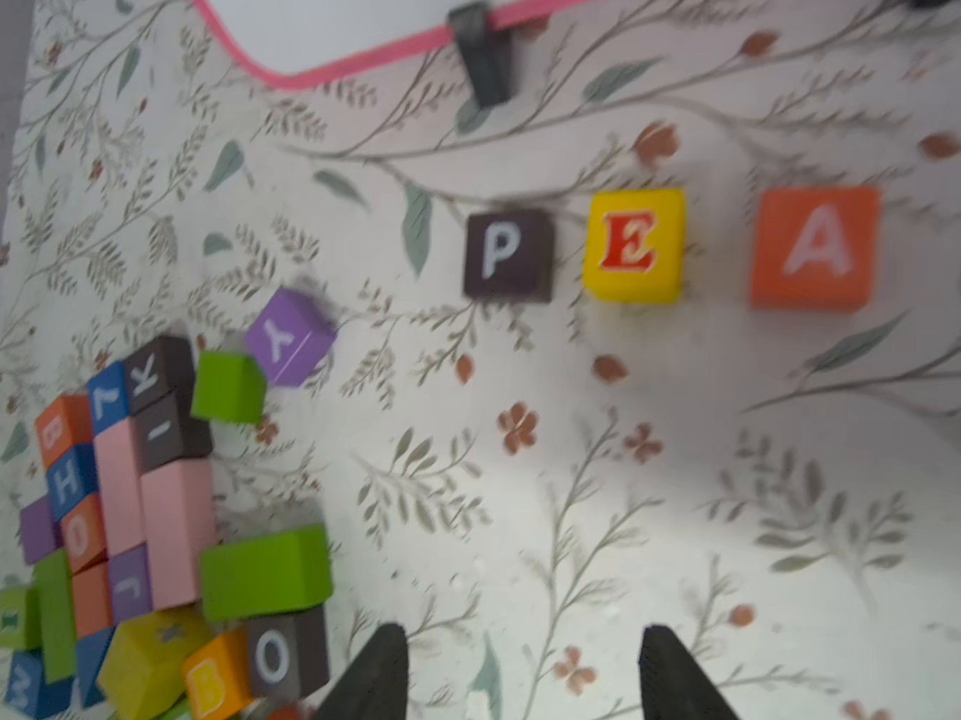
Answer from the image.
**Question:** Excluding the object nearer the right edge of the view, which one remains, the green block at (267, 574) or the pink bar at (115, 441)?
[1] the pink bar
[2] the green block
**Answer:** 1

**Question:** Swiping the green block at (267, 574) toward the gripper: right or left, from the camera's view?
[1] right
[2] left
**Answer:** 1

**Question:** Swiping the pink bar away from the gripper: right or left, from the camera's view?
[1] right
[2] left
**Answer:** 2

